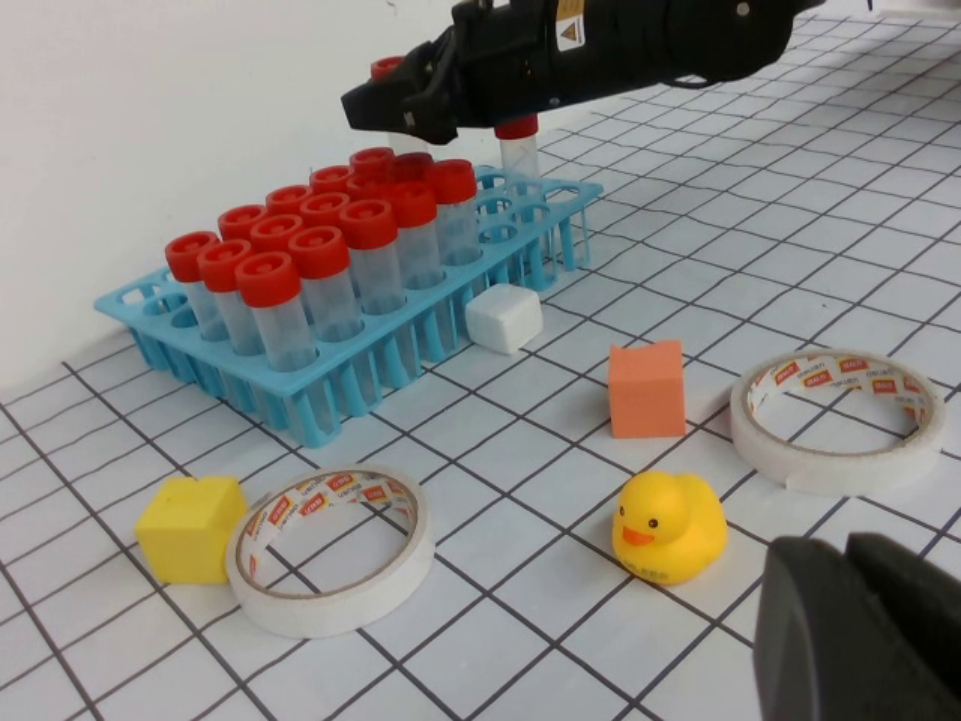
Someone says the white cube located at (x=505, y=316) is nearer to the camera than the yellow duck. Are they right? No
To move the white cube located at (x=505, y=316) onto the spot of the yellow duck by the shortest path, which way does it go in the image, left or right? Right
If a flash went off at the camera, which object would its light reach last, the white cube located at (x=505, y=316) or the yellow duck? The white cube
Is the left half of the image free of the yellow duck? Yes
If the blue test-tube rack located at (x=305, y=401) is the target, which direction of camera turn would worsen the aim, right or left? Right
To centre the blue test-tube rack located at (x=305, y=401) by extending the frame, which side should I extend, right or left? Left
